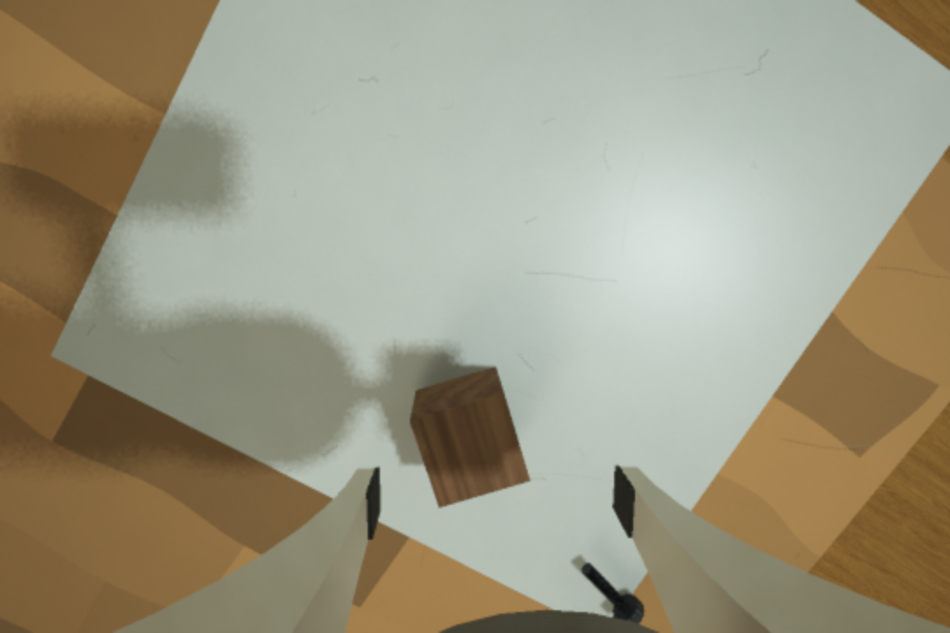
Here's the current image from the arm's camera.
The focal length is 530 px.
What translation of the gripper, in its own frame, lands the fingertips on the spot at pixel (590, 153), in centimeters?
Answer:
Right: 4.2 centimeters, up: 10.4 centimeters and forward: 7.9 centimeters.
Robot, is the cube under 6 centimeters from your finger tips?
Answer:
Yes.
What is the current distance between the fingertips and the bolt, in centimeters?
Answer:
13.4 centimeters.
